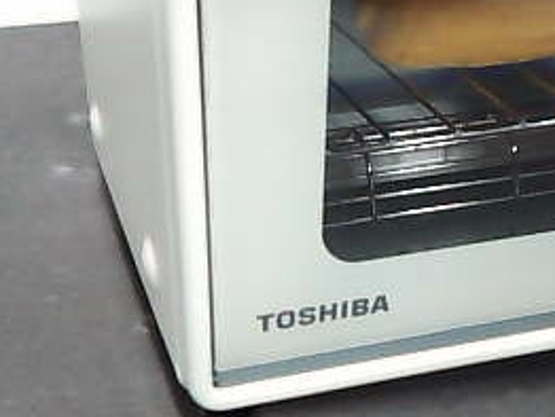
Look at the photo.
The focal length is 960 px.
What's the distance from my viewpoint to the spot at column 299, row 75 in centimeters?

24.4

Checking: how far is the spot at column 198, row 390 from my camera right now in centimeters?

28.3

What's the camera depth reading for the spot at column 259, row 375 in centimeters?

28.6

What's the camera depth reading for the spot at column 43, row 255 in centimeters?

42.3

